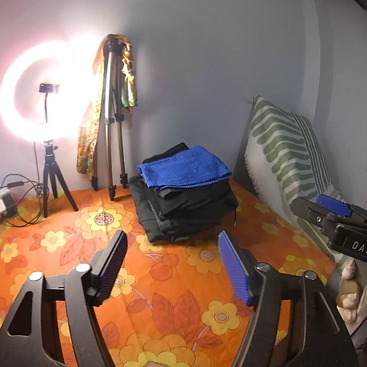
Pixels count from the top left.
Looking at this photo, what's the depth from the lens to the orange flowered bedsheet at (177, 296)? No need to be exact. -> Roughly 28 cm
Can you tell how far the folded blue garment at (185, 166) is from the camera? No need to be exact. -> Roughly 47 cm
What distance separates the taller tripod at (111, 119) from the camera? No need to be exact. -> Roughly 43 cm
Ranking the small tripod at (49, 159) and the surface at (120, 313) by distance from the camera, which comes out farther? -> The small tripod at (49, 159)
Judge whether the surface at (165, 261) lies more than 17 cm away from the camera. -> Yes
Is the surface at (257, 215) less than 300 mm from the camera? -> No
